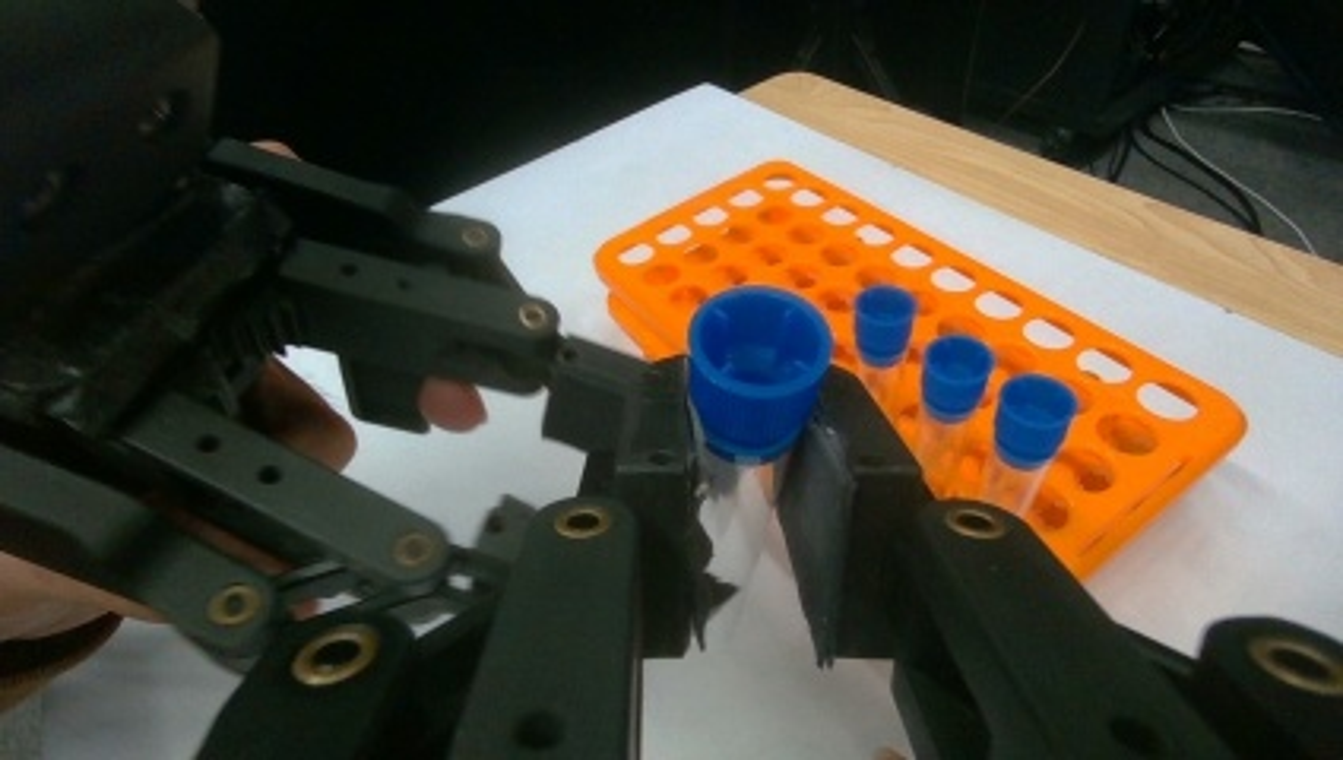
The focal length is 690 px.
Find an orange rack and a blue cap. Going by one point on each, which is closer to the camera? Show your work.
Orange rack: at (777, 229), depth: about 32.7 cm
Blue cap: at (761, 343), depth: about 7.4 cm
Comparison: 7.4 < 32.7
Closer to the camera: blue cap
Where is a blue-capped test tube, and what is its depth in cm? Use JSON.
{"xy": [958, 356], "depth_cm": 16.7}
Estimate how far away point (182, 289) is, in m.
0.111
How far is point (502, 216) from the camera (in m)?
0.465
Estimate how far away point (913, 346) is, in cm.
26.2
